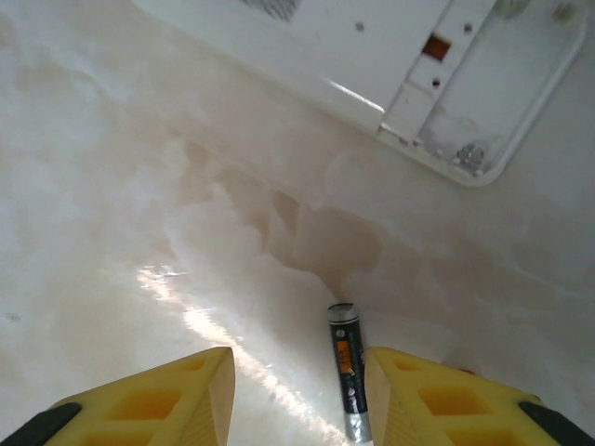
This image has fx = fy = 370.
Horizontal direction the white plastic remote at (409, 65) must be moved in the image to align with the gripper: left.
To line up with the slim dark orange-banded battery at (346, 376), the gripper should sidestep right.
